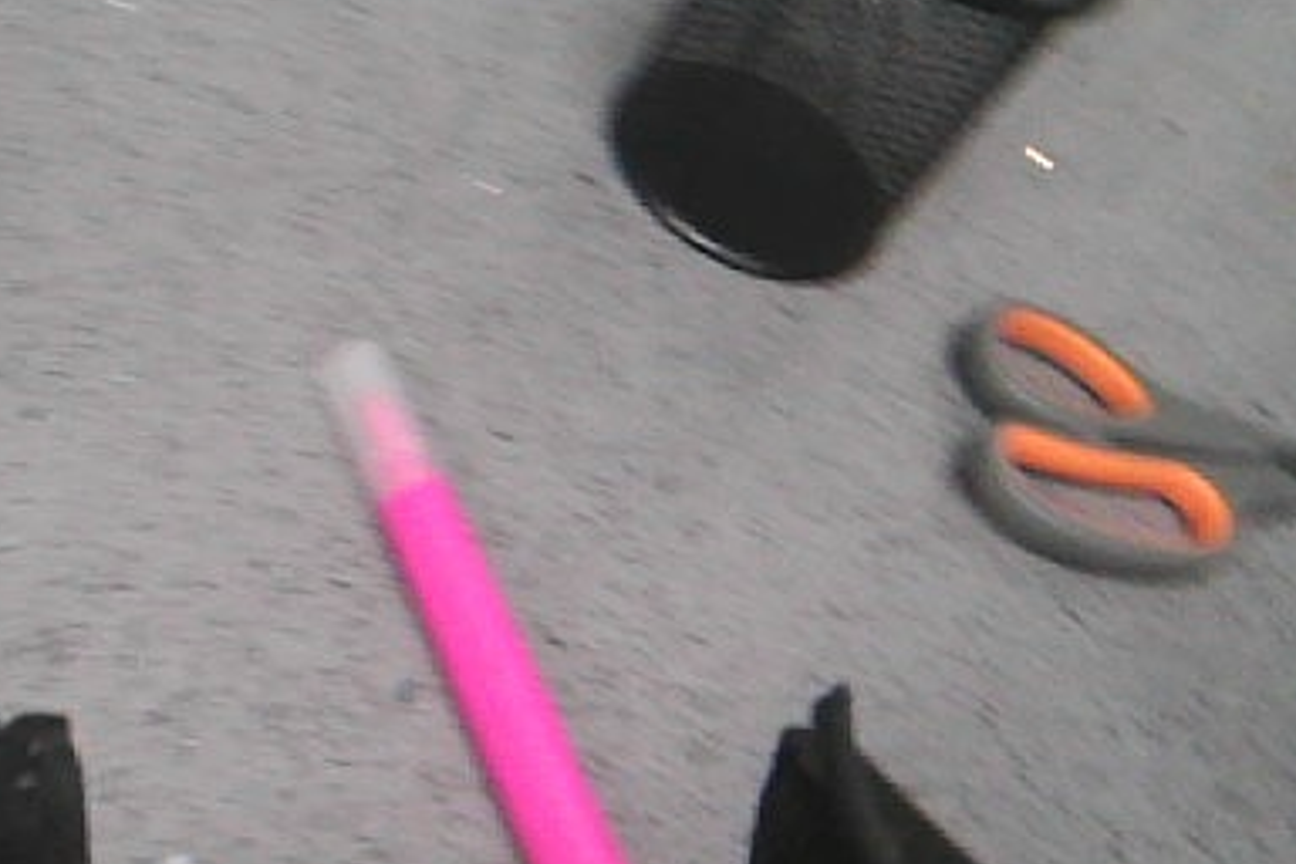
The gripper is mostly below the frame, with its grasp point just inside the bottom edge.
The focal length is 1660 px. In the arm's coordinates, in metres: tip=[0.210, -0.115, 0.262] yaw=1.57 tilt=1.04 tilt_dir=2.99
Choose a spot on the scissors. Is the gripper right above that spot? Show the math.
Scissors: at (1112, 474)
Where the gripper would land: below the picture
Offset right in the picture ≈ 0.212 m
Offset up in the picture ≈ 0.177 m
Picture right, in the arm's axes = (cos(yaw), sin(yaw)) = (cos(1.57), sin(1.57)) = (0.001, 1.000)
Picture up, in the arm's axes = (-sin(yaw), cos(yaw)) = (-1.000, 0.001)
Move = offset right × picture right + offset up × picture up = 0.212 × (0.001, 1.000) + 0.177 × (-1.000, 0.001) = (-0.177, 0.212) m
New position = tip + move = (0.210, -0.115) + (-0.177, 0.212) = (0.033, 0.097) m
Length of the move = √((-0.177)² + 0.212²) = 0.276 m
Lined up (within 0.02 m)? 0.276 ≥ 0.02, so no
